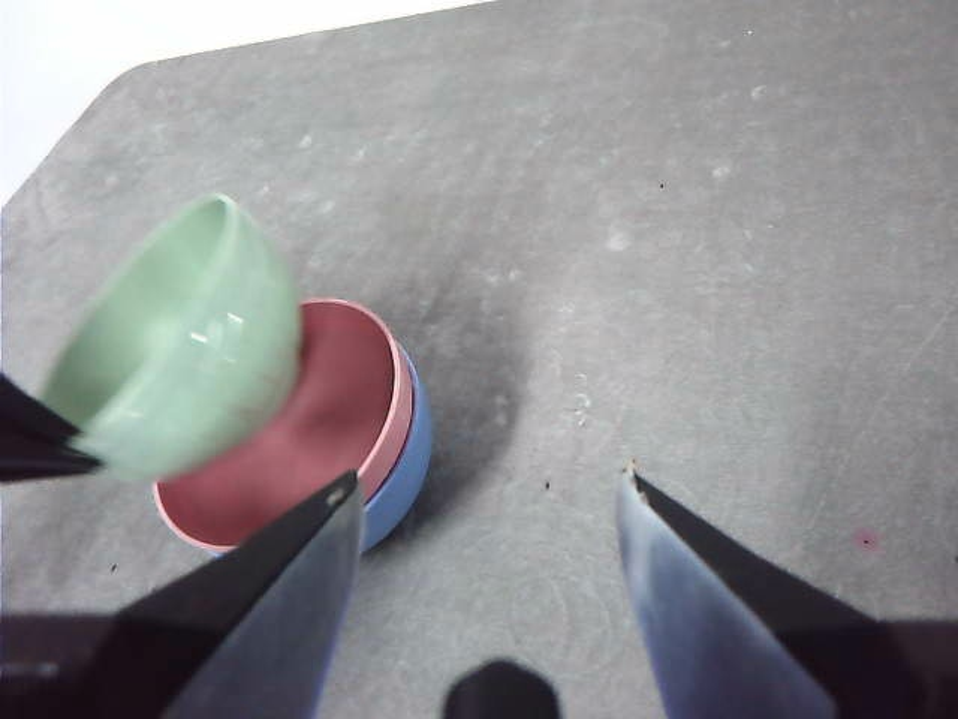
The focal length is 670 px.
Input: If the image were rotated by two quarter turns, would the red bowl seen at (283,444) sit on the left or right?
Output: right
Input: To group a napkin with the green bowl seen at (172,351), which side of the photo, left or right, should it be placed on?
Output: left
